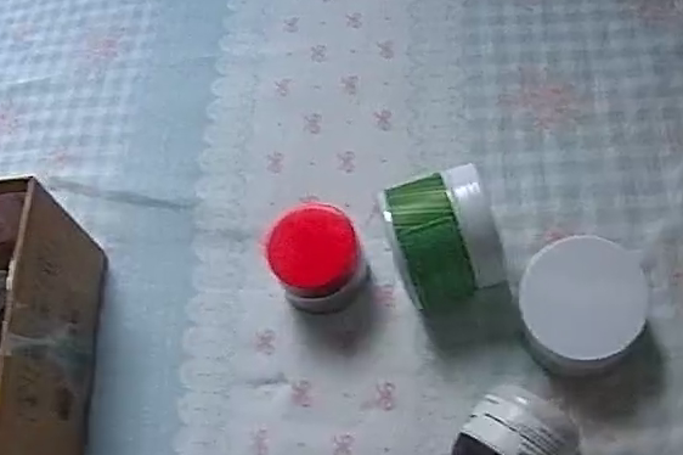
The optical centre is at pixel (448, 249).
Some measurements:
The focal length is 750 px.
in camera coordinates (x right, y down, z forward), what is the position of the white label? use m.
[0.031, 0.074, 0.339]

